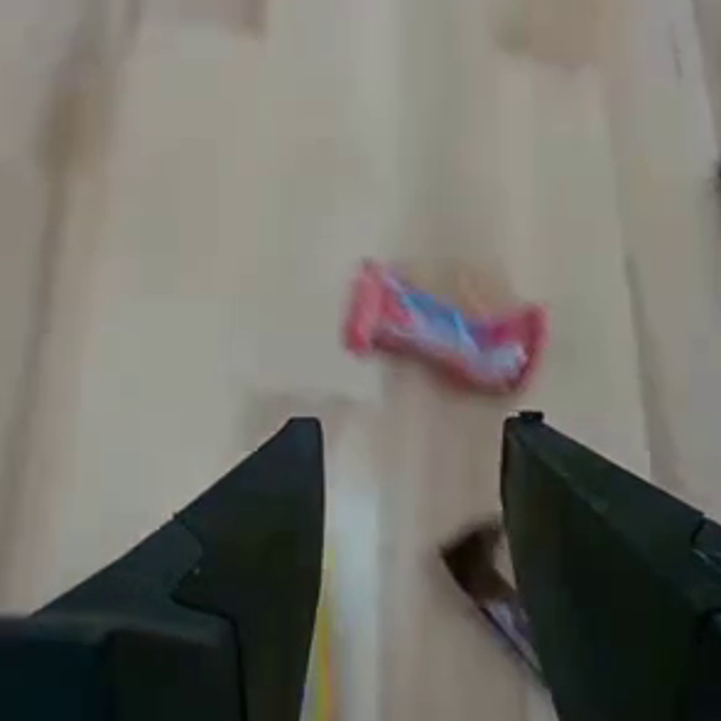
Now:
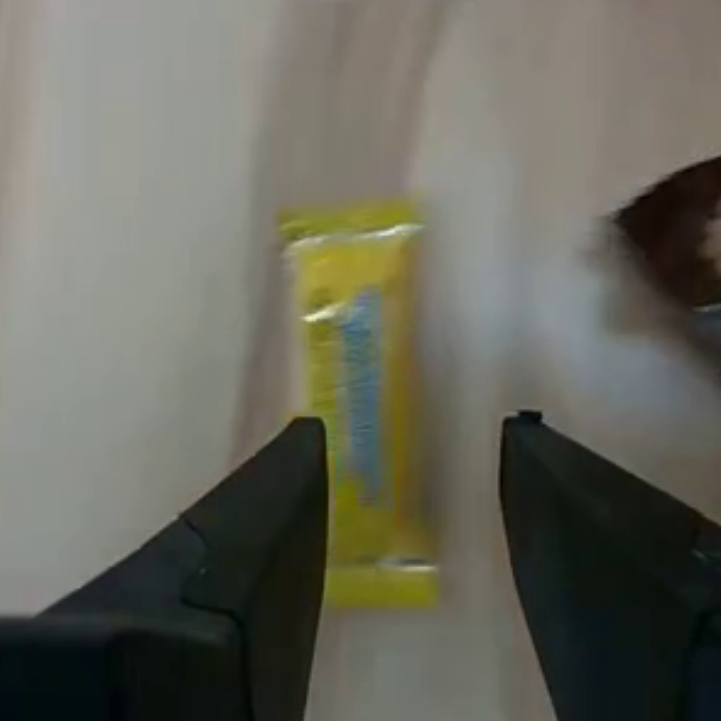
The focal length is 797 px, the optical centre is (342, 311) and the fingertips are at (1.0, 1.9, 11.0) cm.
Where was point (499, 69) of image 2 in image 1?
[373, 450]
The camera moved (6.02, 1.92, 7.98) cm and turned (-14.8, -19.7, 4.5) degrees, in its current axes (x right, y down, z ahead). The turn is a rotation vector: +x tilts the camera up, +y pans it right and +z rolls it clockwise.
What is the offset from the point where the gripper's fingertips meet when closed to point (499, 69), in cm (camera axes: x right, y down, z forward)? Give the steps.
Match in image 1: (373, 450)
Lens distortion: small
With the camera's turn undone = (373, 450) rotated by (14.8, 19.7, -4.5) degrees = (666, 229)
Parallax in x = 666 − 499 = 167 px
Pixels from centre = 666 − 342 = 324 px
Depth = (focal length × move right − pixels from centre × move ahead) / parallax = (797 × 6.02 − 324 × 7.98) / 167 = (4797.94 − 2585.52) / 167 = 2212.42 / 167 = 13.2 cm
Right of the camera = (x − centre x) × depth / focal length = (499 − 342) × 13.2 / 797 = 2.6 cm
Down from the camera = (y − centre y) × depth / focal length = (69 − 311) × 13.2 / 797 = -4.0 cm
From the fingertips = (right, down, depth) − fingertips = (2.6, -4.0, 13.2) − (1.0, 1.9, 11.0) = (1.6, -5.9, 2.2) cm
If I closed now, would that point be between the fingertips? no
